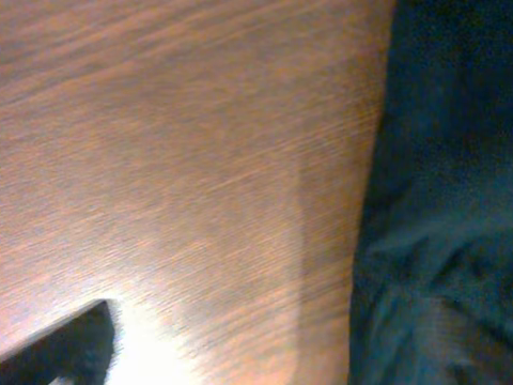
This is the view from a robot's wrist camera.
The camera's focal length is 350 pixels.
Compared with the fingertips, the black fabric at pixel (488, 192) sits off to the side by 11.3 cm to the right.
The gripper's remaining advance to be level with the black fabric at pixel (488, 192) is 9.2 cm.
